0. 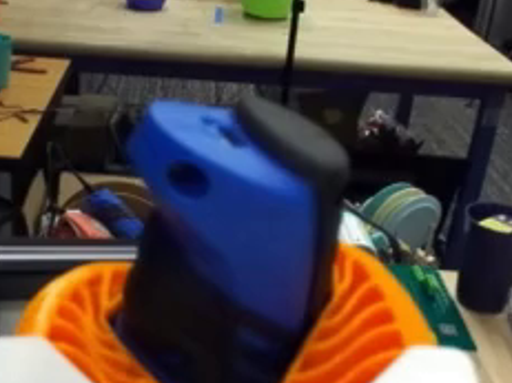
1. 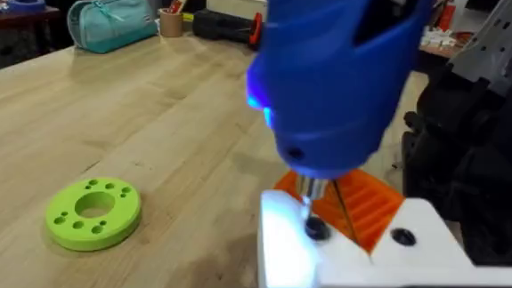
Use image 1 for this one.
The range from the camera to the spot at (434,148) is 44.3 centimeters.
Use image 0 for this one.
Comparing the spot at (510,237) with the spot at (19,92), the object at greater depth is the spot at (19,92).
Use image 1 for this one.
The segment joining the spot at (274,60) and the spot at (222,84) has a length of 58.0 centimeters.
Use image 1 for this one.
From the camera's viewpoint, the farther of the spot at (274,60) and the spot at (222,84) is the spot at (222,84).
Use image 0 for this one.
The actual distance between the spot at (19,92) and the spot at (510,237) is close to 106.6 centimeters.
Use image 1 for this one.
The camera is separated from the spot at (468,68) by 40.6 centimeters.
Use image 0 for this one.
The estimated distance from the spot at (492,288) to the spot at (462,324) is 5.8 centimeters.
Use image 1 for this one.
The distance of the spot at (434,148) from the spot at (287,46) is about 42.5 centimeters.
